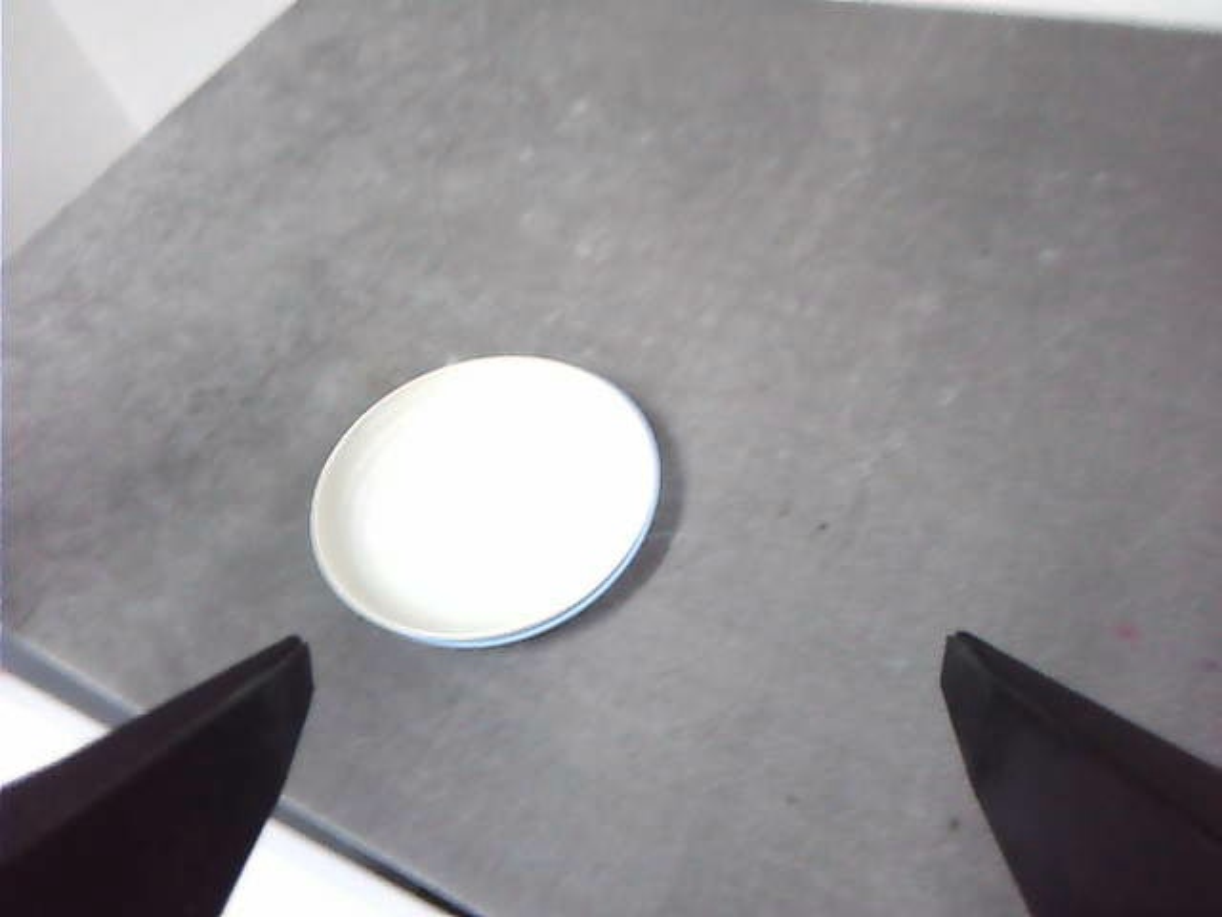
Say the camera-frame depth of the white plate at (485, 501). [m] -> approx. 0.532 m
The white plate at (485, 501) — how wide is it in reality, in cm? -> approx. 21.7 cm
